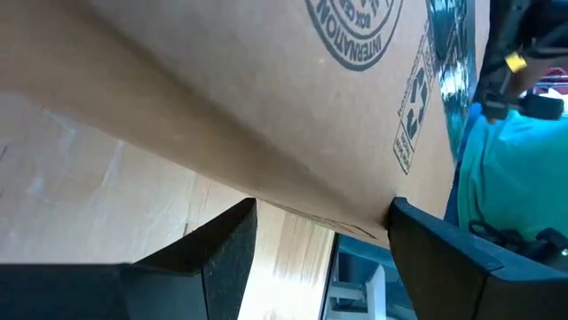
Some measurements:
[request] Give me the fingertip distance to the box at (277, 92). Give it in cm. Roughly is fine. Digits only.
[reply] 6
